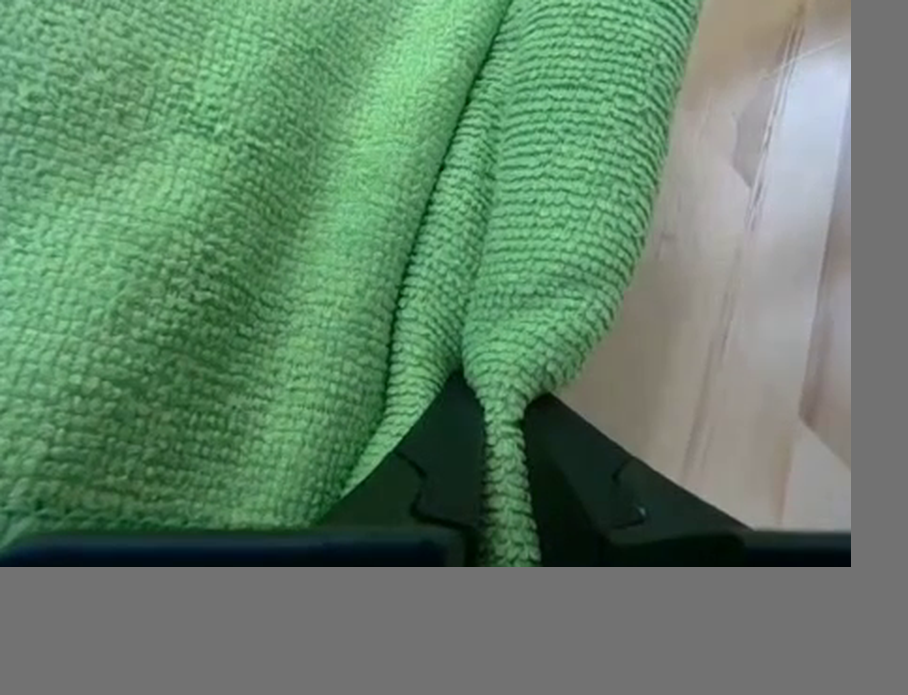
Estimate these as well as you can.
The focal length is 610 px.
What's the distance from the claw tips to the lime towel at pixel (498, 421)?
The gap is 20 millimeters.
